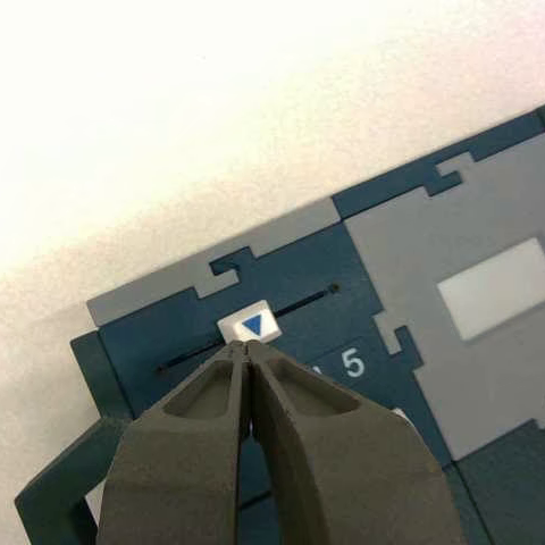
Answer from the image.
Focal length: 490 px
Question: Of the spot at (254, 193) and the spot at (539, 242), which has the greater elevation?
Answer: The spot at (539, 242).

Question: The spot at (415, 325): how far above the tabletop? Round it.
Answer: ~0.09m.

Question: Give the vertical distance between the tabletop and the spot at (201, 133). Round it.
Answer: ~0.00m.

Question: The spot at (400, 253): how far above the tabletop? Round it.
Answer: ~0.09m.

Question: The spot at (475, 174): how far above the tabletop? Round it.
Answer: ~0.09m.

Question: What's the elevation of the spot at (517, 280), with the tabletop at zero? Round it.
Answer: ~0.08m.

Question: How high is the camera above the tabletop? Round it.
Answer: ~0.26m.

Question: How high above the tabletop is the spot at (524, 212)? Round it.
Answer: ~0.09m.

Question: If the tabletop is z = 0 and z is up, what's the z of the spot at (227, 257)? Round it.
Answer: ~0.09m.

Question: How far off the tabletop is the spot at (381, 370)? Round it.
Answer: ~0.09m.

